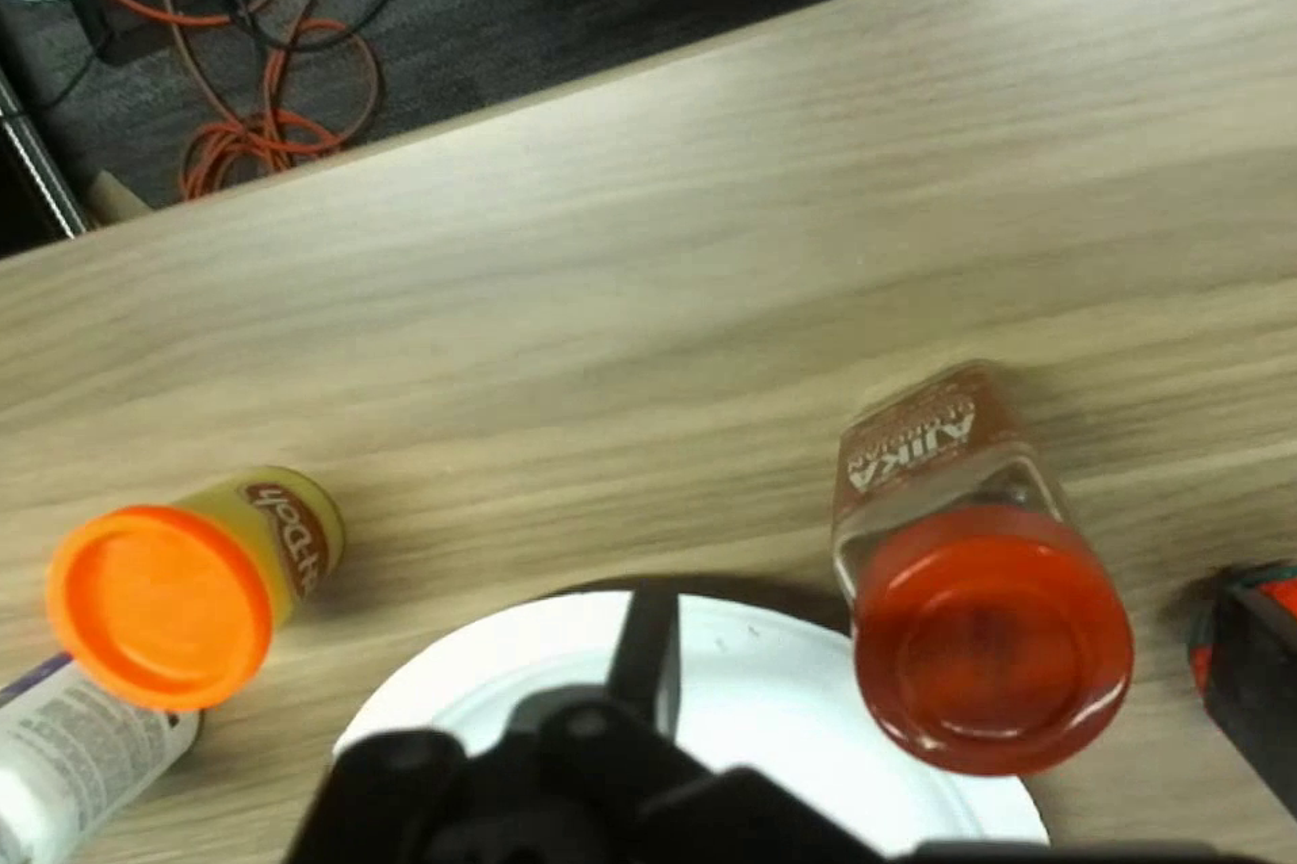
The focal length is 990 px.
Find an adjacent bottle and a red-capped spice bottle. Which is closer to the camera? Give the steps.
Adjacent bottle: pixel (26, 773), depth ≈ 24.7 cm
Red-capped spice bottle: pixel (988, 611), depth ≈ 15.2 cm
Compare the depths: 15.2 < 24.7
Closer to the camera: red-capped spice bottle
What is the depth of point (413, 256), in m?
0.252
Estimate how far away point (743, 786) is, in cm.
9.5
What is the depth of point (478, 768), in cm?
11.2
